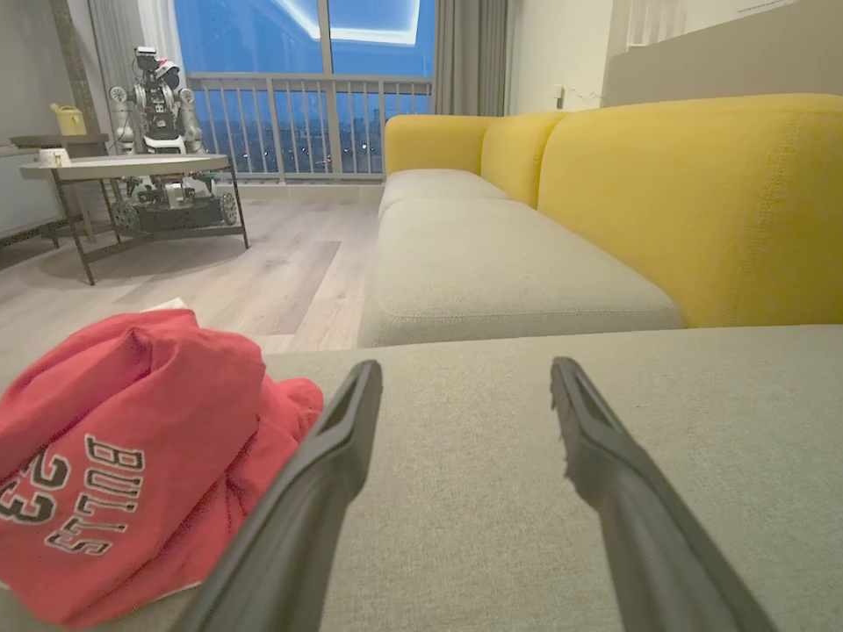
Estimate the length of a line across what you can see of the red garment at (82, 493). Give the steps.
Real size ≈ 15.0 cm
Edge pixels: (14, 591), (199, 328)
Size in the image = √((199 - 14)² + (591 - 328)²) = 322 px
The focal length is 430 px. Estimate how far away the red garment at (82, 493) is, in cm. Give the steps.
Depth = focal length × real size / size in the image = 430 × 15.0 / 322 = 20.0 cm
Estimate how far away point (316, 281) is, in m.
1.65
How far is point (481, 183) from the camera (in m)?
1.95
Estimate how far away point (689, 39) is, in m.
1.17
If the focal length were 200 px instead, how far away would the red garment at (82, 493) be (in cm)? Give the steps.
Depth = focal length × real size / size in the image = 200 × 15.0 / 322 = 9.3 cm
